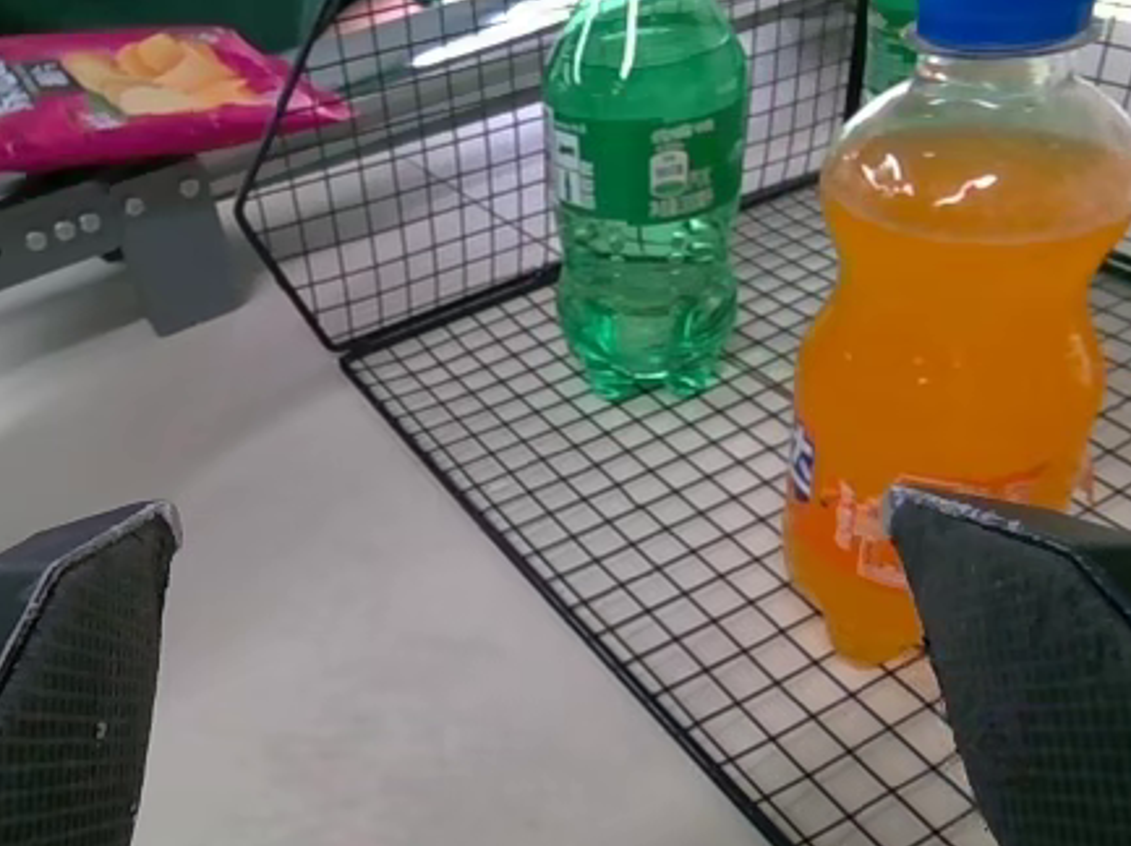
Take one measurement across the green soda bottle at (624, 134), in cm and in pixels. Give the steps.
True size ≈ 6.0 cm
Edges: (552, 134), (745, 134)
Size in the image = 745 − 552 = 193 px
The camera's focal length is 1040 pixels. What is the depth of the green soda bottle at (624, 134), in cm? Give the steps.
Depth = focal length × true size / size in the image = 1040 × 6.0 / 193 = 32.3 cm
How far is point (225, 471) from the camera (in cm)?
36.4
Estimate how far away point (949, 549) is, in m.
0.093
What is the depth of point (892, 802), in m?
0.229
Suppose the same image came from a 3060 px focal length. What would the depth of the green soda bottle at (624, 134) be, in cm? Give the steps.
Depth = focal length × true size / size in the image = 3060 × 6.0 / 193 = 95.1 cm
